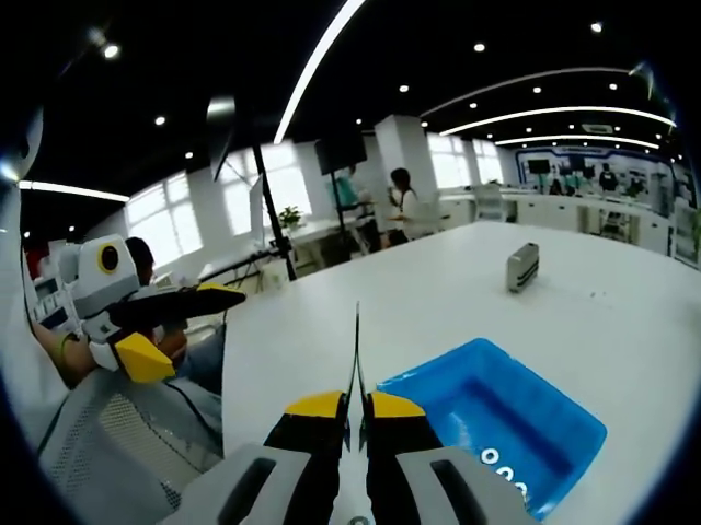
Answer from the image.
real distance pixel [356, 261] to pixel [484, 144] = 6.77 m
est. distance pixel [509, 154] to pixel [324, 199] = 5.95 m
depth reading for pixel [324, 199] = 4.41 m
